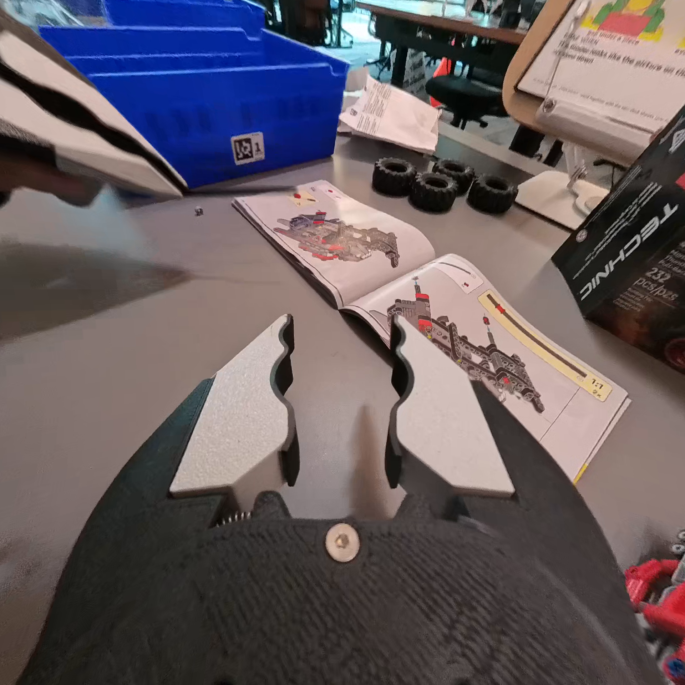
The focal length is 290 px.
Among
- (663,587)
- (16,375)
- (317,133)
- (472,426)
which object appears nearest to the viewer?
(472,426)

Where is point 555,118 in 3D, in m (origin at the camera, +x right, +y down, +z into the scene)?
(0.215, -0.226, 0.290)

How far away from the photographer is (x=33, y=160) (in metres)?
0.163

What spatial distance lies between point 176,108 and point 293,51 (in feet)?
0.797

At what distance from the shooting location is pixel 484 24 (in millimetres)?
1308

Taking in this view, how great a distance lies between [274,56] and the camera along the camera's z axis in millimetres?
436

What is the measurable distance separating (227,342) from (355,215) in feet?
0.656

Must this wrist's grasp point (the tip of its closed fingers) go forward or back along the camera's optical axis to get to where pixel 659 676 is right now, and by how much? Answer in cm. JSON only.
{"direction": "back", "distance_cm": 11.3}

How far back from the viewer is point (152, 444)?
71 mm

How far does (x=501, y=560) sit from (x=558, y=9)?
0.485 metres

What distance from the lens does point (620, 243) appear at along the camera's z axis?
23.7 cm

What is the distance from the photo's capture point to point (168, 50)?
1.284 feet

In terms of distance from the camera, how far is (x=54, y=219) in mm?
279

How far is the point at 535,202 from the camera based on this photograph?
0.388m

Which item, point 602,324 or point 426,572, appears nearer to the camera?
point 426,572

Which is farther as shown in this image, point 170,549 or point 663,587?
point 663,587

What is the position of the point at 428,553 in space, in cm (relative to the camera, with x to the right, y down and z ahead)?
(1.4, 3.5, 4.8)

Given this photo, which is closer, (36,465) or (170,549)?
(170,549)

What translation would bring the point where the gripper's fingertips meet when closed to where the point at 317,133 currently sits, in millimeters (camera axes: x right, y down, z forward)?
(-34, -266, 232)

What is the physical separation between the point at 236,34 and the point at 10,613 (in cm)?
63.5

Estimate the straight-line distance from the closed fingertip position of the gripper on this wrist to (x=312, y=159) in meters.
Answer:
0.361

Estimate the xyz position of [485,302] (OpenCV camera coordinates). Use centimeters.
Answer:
(12.3, -3.5, 24.9)

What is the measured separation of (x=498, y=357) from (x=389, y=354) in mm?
86

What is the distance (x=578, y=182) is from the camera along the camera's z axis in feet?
1.406

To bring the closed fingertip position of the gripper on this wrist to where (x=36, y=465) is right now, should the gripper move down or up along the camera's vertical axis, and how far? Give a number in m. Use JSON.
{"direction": "down", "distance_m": 0.080}

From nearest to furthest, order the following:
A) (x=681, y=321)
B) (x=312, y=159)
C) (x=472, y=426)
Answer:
(x=472, y=426) < (x=681, y=321) < (x=312, y=159)

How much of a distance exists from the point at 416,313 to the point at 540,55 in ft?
1.057
